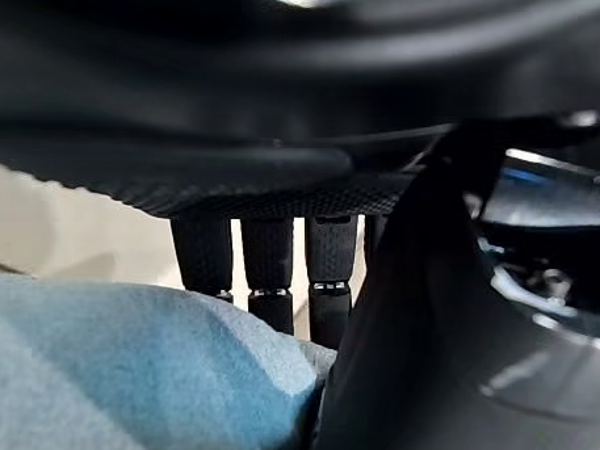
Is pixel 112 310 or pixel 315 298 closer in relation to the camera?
pixel 112 310

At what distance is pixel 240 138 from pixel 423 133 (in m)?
0.03

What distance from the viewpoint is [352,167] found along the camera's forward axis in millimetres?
75

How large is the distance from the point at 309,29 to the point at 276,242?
87 mm

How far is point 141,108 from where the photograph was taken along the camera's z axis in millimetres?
58

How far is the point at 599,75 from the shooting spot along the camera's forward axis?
0.05m

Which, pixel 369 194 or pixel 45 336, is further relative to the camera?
pixel 369 194

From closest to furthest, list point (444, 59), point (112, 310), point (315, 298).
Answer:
1. point (444, 59)
2. point (112, 310)
3. point (315, 298)

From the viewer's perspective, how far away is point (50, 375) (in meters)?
0.06

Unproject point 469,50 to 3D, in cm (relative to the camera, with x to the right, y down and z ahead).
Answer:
(2.0, -2.0, 4.8)

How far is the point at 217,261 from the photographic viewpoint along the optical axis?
13.5cm

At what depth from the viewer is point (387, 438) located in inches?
2.44

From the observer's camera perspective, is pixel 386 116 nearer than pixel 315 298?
Yes

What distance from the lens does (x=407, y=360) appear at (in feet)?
0.19

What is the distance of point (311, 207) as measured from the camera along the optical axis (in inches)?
3.78

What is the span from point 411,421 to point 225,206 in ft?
0.20

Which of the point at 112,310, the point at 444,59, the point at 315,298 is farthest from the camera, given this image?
the point at 315,298

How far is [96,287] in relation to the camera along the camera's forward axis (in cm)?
7.9

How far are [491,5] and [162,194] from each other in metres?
0.07

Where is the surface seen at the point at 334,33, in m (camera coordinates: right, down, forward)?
(0.004, -0.022, 0.048)

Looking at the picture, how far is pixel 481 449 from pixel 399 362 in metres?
0.02

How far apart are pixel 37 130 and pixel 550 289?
0.265 feet

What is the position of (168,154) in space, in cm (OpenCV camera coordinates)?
(-2.2, -1.2, 6.7)
